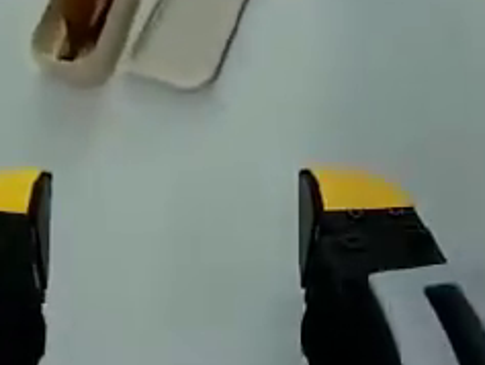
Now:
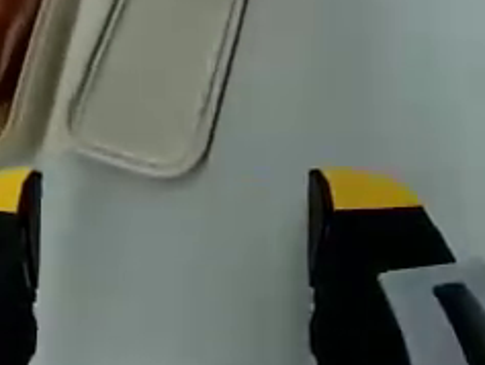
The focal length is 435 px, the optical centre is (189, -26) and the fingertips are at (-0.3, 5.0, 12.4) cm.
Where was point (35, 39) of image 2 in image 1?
[115, 8]
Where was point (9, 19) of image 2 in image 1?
out of view
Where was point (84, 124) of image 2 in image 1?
[142, 55]
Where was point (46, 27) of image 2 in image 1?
[121, 4]
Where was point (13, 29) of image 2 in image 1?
out of view
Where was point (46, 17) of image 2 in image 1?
out of view
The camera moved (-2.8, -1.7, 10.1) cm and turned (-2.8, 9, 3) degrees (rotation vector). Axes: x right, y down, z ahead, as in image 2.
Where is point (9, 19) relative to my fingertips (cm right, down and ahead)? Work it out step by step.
Match in image 1: out of view, so can't triangulate
Depth by eye ≈ 17.6 cm
Right of the camera ≈ -7.8 cm
Down from the camera ≈ 1.9 cm
From the fingertips = (right, down, depth) - fingertips = (-7.8, 1.9, 17.6) - (-0.3, 5.0, 12.4) = (-7.5, -3.1, 5.2) cm
Between the fingers? no
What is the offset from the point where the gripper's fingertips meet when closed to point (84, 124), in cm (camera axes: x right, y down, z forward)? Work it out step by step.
Match in image 1: (142, 55)
Lens distortion: significant, but it mostly cancels in the depth
With the camera's turn undone = (142, 55) rotated by (2.8, -9, -3) degrees = (76, 39)
Disparity in y = 39 - 124 = -85 px
Pixels from centre = 39 - (-26) = 65 px
Depth = (focal length × move down - pixels from centre × move ahead) / disparity = (435 × (-1.7) - 65 × 10.1) / (-85) = (-739.5 - 656.5) / (-85) = -1396 / (-85) = 16.4 cm
Right of the camera ≈ -4.2 cm
Down from the camera ≈ 6.0 cm
From the fingertips = (right, down, depth) - fingertips = (-4.2, 6.0, 16.4) - (-0.3, 5.0, 12.4) = (-3.9, 1.0, 4.0) cm
Between the fingers? no
